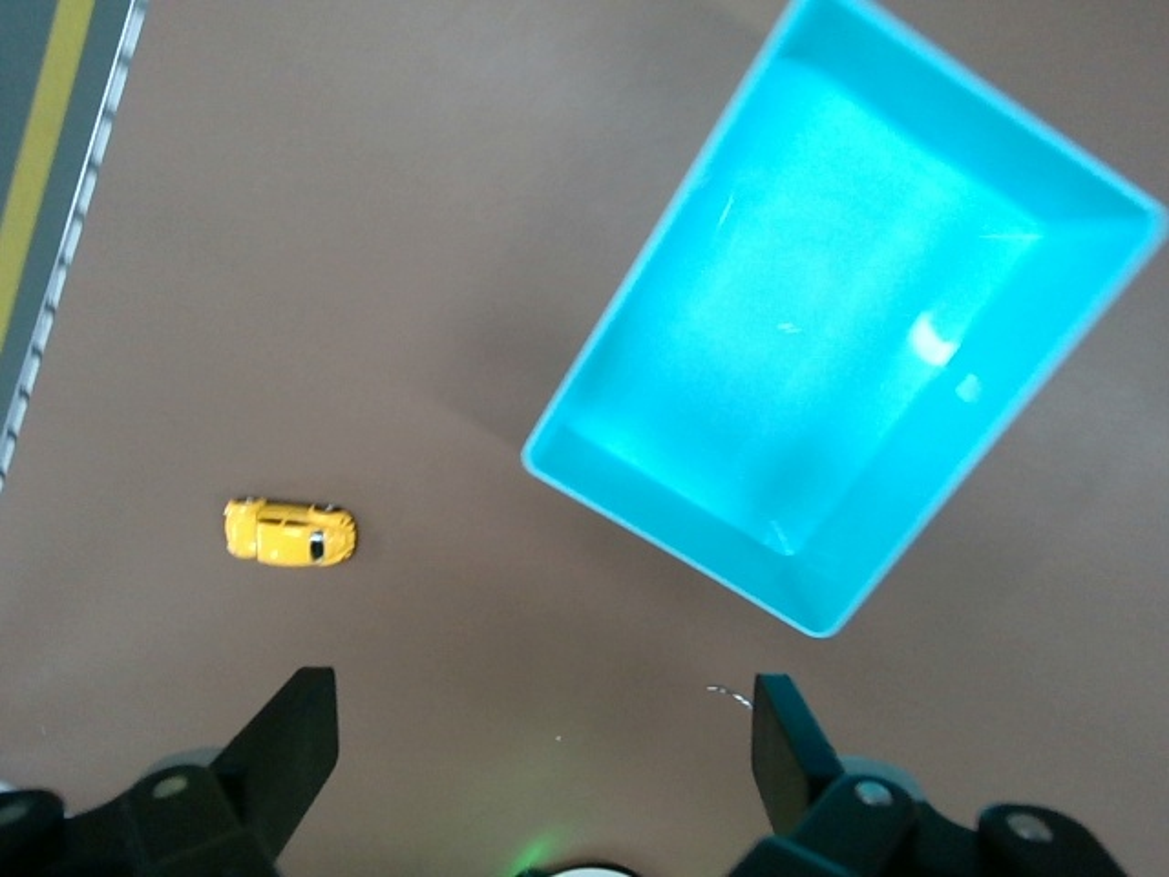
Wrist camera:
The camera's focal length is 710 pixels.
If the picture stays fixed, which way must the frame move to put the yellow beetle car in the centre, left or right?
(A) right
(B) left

(B) left

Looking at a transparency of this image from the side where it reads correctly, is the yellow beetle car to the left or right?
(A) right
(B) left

(B) left

